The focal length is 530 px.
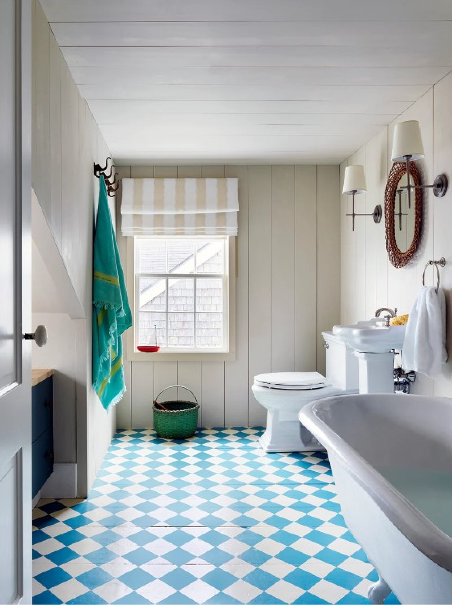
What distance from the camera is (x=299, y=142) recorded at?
392 cm

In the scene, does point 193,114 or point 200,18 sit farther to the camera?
point 193,114

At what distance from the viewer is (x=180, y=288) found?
4.59 metres

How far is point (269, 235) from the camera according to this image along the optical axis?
14.9 ft

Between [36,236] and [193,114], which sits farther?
[193,114]

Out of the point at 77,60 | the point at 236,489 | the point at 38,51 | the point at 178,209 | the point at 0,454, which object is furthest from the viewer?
the point at 178,209

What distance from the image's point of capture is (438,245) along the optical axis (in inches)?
110

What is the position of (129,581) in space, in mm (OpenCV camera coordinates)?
(-393, 1137, 2164)

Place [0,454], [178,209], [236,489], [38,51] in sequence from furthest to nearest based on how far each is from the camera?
[178,209]
[236,489]
[38,51]
[0,454]

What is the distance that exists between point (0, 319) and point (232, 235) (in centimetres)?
340

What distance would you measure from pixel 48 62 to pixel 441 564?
2.30 metres

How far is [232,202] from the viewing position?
4.44 metres

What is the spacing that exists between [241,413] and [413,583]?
3.35 meters

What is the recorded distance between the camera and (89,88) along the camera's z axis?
289 centimetres

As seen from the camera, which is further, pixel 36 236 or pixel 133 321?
pixel 133 321

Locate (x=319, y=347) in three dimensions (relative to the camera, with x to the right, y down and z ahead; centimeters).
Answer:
(81, 39, 460)

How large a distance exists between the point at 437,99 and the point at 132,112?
1758 millimetres

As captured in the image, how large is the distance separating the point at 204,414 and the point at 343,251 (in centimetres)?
183

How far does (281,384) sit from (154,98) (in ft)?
6.83

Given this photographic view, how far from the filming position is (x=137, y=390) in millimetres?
4559

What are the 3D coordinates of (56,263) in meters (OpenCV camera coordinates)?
(-0.83, -0.19, 2.61)

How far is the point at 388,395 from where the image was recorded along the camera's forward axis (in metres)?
2.38

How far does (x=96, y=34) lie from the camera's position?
2.29 meters
